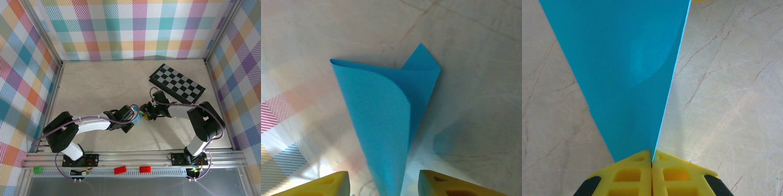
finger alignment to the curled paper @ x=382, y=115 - left 0.0 inches, then up 0.9 inches
